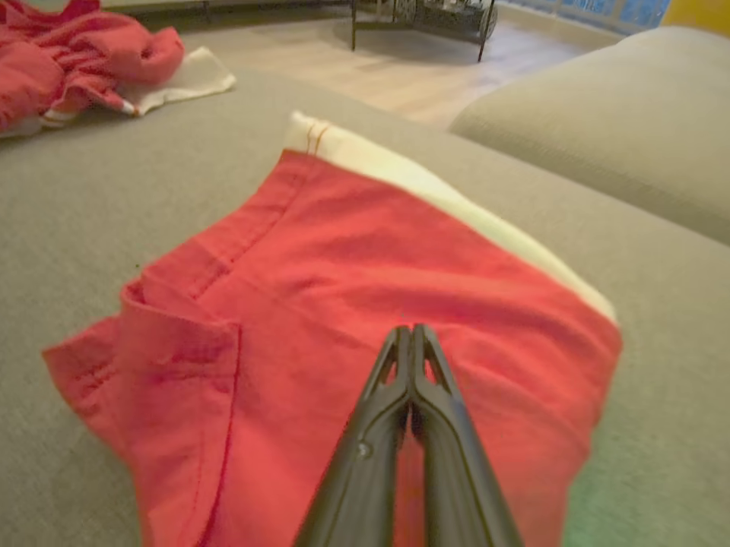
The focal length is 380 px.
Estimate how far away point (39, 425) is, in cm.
13.5
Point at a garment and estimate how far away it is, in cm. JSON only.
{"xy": [374, 251], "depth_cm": 13.7}
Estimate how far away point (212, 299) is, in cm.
13.1
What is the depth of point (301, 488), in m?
0.10
